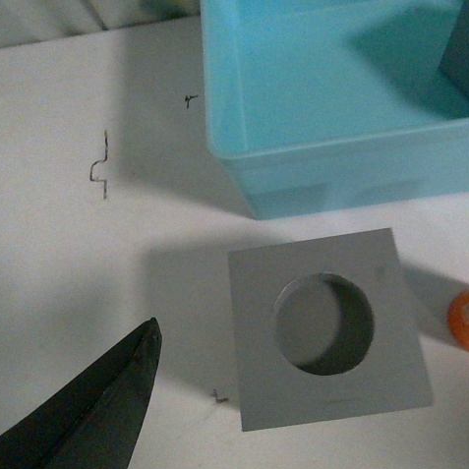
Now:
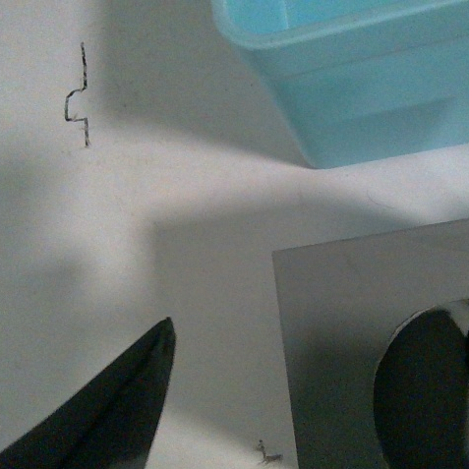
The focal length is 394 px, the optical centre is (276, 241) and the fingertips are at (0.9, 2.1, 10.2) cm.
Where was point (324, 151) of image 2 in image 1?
[263, 210]
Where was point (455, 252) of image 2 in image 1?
[313, 253]
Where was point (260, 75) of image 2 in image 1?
[228, 170]
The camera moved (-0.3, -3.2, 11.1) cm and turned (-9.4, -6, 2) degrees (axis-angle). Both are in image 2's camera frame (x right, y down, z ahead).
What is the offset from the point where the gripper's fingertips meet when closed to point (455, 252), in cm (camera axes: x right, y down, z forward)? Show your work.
Same point in image 1: (313, 253)
Lens distortion: small
With the camera's turn undone = (313, 253) rotated by (9.4, 6, -2) degrees = (355, 186)
Disparity in x = 355 - 455 = -100 px
Pixels from centre = 355 - 276 = 79 px
Depth = (focal length * move right - pixels from centre * move ahead) / disparity = (394 * (-0.3) - 79 * 11.1) / (-100) = (-118.2 - 876.9) / (-100) = -995.1 / (-100) = 10.0 cm
Right of the camera = (x - centre x) * depth / focal length = (455 - 276) * 10.0 / 394 = 4.5 cm
Down from the camera = (y - centre y) * depth / focal length = (252 - 241) * 10.0 / 394 = 0.3 cm
From the fingertips = (right, down, depth) - fingertips = (4.5, 0.3, 10.0) - (0.9, 2.1, 10.2) = (3.6, -1.8, -0.2) cm
Between the fingers? no
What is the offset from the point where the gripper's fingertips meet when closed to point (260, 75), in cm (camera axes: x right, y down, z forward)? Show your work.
Same point in image 1: (228, 170)
Lens distortion: small, but the shift is too small to rely on once the turn is undone
Estimated depth: about 10.9 cm
Right of the camera = (x - centre x) * depth / focal length = (260 - 276) * 10.9 / 394 = -0.4 cm
Down from the camera = (y - centre y) * depth / focal length = (75 - 241) * 10.9 / 394 = -4.6 cm
From the fingertips = (right, down, depth) - fingertips = (-0.4, -4.6, 10.9) - (0.9, 2.1, 10.2) = (-1.3, -6.7, 0.7) cm
Between the fingers? no
